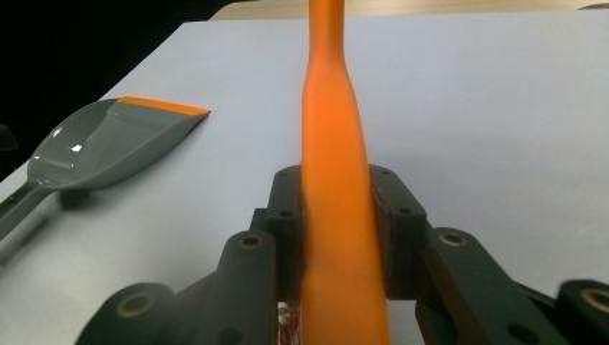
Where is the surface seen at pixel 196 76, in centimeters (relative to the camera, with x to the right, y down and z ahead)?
(-13.6, -12.2, 39.4)

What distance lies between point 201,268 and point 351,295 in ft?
0.545

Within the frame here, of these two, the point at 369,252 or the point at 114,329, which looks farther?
the point at 369,252

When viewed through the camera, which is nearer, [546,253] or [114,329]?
[114,329]

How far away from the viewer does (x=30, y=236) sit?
0.998 ft

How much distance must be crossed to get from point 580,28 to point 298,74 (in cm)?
23.1

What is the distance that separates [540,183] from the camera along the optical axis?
0.567 ft

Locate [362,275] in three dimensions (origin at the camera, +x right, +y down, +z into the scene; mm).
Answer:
(15, 25, 76)

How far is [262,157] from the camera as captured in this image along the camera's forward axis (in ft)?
0.860

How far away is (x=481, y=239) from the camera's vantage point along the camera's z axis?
6.52 inches

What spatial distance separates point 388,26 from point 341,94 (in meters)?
0.266

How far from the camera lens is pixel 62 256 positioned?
0.271 m

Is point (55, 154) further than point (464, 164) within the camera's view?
Yes

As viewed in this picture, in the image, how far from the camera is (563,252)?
150 mm

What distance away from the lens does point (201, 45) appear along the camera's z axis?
0.451 meters

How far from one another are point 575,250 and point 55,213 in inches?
16.42

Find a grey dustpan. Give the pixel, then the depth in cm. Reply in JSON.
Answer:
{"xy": [108, 144], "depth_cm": 35.9}

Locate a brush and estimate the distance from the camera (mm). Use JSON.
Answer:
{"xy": [333, 144], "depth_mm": 90}

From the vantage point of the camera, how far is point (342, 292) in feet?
0.242
